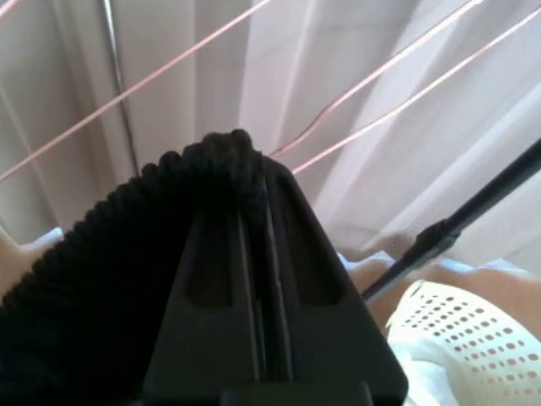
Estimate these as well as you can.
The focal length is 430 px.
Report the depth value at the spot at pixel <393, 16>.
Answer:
59.1 centimeters
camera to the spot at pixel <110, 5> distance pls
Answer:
53.6 centimeters
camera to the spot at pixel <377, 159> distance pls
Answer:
95.2 centimeters
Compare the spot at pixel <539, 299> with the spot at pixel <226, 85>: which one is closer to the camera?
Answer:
the spot at pixel <226, 85>
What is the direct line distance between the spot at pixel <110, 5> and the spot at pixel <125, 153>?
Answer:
31.9 centimeters
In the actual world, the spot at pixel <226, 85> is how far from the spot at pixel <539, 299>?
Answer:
128.8 centimeters
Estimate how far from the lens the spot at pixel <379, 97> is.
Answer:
73.0 centimeters
